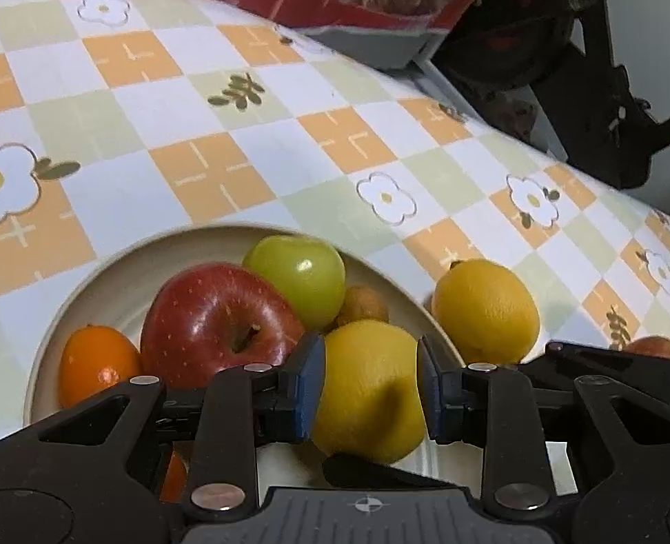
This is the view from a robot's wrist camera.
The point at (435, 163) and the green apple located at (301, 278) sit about 0.208 m from each other.
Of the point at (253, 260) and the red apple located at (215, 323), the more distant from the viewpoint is the point at (253, 260).
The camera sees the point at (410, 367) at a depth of 0.188 m.
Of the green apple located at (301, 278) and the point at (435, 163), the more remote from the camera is the point at (435, 163).
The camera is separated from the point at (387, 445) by 0.181 m.
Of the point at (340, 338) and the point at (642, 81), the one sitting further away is the point at (642, 81).
